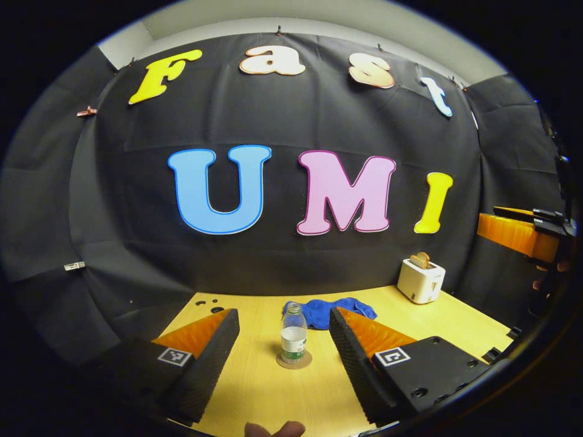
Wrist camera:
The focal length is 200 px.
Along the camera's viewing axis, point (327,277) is 71.6 cm out.
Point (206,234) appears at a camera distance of 59.5 cm.
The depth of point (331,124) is 55.3 cm.
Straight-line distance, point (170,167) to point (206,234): 27.5 cm.
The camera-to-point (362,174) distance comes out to 60.1 cm.
